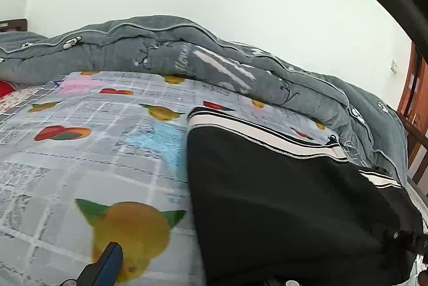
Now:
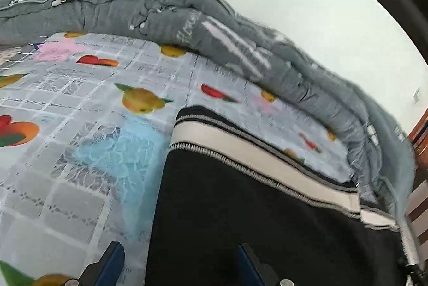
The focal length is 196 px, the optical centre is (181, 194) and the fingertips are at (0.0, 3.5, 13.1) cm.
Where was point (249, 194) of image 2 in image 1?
[247, 150]
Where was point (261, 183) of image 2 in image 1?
[253, 143]
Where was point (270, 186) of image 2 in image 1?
[259, 145]
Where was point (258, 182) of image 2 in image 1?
[251, 142]
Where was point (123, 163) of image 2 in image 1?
[163, 144]
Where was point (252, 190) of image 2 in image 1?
[248, 147]
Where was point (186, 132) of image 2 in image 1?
[198, 120]
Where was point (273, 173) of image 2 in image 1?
[262, 139]
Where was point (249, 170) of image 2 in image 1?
[244, 135]
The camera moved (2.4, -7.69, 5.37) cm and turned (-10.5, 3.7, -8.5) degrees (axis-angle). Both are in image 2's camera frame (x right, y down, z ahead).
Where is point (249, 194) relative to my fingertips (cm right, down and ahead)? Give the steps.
Same point in image 1: (247, 150)
Lens distortion: small
With the camera's turn undone = (247, 150) rotated by (10.5, -3.7, 8.5) degrees = (245, 122)
Parallax in y = 122 - 194 = -72 px
Pixels from centre = 122 - 194 = -72 px
Depth = (focal length * move down - pixels from centre * move ahead) / parallax = (196 * (-7.69) - (-72) * 5.37) / (-72) = (-1507.24 - (-386.64)) / (-72) = -1120.6 / (-72) = 15.6 cm
Right of the camera: about 5.7 cm
Down from the camera: about 0.0 cm
From the fingertips = (right, down, depth) - fingertips = (5.7, 0.0, 15.6) - (0.0, 3.5, 13.1) = (5.7, -3.5, 2.5) cm
Between the fingers? no
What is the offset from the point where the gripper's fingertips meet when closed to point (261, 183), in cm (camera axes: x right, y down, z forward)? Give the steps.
Same point in image 1: (253, 143)
Lens distortion: small
With the camera's turn undone = (253, 143) rotated by (10.5, -3.7, 8.5) degrees = (253, 115)
Parallax in y = 115 - 183 = -68 px
Pixels from centre = 115 - 194 = -79 px
Depth = (focal length * move down - pixels from centre * move ahead) / parallax = (196 * (-7.69) - (-79) * 5.37) / (-68) = (-1507.24 - (-424.23)) / (-68) = -1083.01 / (-68) = 15.9 cm
Right of the camera: about 7.0 cm
Down from the camera: about -0.9 cm
From the fingertips = (right, down, depth) - fingertips = (7.0, -0.9, 15.9) - (0.0, 3.5, 13.1) = (7.0, -4.4, 2.8) cm
Between the fingers? no
